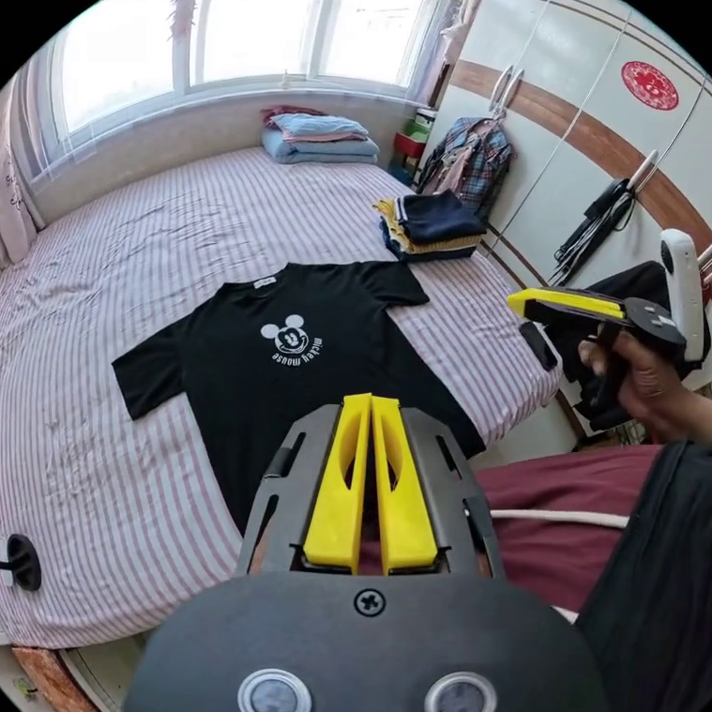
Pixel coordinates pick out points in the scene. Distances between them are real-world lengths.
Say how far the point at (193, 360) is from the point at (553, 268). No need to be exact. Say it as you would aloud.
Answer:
one thousand six hundred forty-four millimetres
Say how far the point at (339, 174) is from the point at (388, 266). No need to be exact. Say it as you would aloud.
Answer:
six hundred eighty millimetres
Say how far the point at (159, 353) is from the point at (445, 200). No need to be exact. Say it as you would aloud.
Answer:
one thousand twenty millimetres
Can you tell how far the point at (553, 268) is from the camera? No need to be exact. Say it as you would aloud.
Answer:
one thousand one hundred sixty-eight millimetres
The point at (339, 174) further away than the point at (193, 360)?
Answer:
yes
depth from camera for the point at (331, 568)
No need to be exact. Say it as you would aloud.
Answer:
fifty-four millimetres
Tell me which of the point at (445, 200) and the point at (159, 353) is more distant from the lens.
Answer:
the point at (445, 200)
